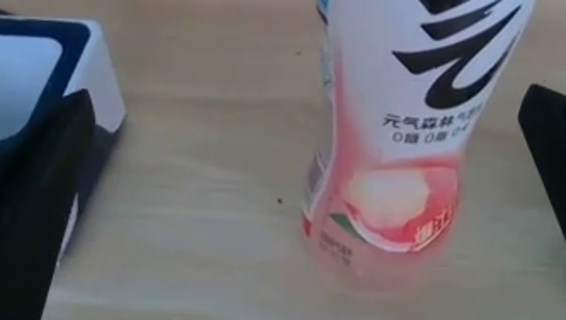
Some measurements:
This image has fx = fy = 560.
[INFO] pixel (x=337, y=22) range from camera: 0.155 metres
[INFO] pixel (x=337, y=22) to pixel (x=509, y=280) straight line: 0.142 metres
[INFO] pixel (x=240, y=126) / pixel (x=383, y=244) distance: 0.111 metres
